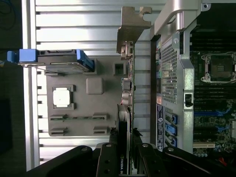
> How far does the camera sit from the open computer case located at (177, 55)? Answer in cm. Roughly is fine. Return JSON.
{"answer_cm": 25}
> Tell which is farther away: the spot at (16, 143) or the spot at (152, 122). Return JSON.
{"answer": "spot at (16, 143)"}
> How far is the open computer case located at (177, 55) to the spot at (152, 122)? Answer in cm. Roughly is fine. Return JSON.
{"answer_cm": 20}
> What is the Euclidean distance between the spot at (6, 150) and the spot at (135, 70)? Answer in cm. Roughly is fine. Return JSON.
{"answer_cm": 145}
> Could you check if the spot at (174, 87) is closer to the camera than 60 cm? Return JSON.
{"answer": true}
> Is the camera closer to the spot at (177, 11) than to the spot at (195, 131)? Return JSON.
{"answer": true}
